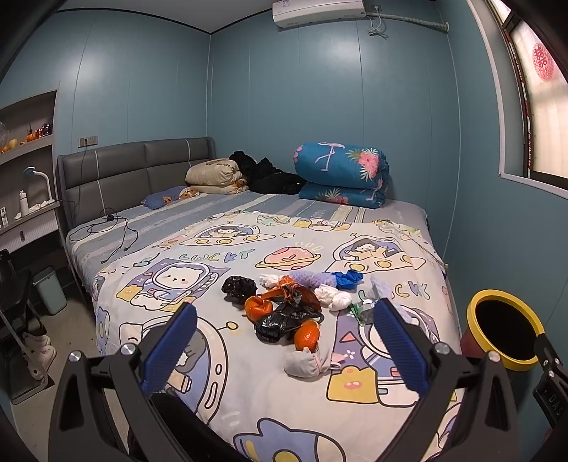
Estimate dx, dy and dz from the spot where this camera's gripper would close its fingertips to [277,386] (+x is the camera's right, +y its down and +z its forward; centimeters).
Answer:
(-0.9, 17.8, 14.0)

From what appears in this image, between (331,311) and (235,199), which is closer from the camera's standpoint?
(331,311)

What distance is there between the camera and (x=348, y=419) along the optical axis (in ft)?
0.677

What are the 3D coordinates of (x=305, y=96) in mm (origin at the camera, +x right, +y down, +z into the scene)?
(197, -1350, 1712)

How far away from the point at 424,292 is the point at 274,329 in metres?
0.440

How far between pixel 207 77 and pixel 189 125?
748 mm

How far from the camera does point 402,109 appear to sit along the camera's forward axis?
1.365 m

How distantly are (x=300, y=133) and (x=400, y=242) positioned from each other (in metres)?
1.558

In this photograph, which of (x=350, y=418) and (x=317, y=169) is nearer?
(x=350, y=418)

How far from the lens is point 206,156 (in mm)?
2354

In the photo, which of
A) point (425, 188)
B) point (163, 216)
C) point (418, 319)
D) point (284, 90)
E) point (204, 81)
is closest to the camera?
point (418, 319)

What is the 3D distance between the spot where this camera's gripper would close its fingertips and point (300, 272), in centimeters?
41.7

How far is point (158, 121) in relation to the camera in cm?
177.1

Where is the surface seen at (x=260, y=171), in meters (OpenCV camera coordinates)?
(-0.222, -0.662, 2.001)

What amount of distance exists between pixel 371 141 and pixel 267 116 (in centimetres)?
107.3

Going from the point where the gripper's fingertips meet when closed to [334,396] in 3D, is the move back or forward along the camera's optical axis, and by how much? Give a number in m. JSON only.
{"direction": "forward", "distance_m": 0.114}

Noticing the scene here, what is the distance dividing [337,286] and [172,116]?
8.062 ft

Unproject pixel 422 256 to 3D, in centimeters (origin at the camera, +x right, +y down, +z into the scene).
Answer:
(48.3, 5.3, 65.0)

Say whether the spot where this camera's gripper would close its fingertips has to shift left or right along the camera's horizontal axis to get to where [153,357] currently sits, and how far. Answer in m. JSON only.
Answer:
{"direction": "left", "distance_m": 0.052}

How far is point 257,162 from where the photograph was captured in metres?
2.195

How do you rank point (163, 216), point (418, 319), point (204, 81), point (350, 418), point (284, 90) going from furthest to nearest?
1. point (204, 81)
2. point (284, 90)
3. point (163, 216)
4. point (418, 319)
5. point (350, 418)

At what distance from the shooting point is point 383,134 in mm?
1529

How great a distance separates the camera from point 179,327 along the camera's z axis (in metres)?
0.094

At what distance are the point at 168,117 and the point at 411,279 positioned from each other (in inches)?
100.84

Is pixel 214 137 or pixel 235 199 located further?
pixel 214 137

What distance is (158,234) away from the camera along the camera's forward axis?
104.1 centimetres

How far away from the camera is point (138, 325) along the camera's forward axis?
1.255 ft
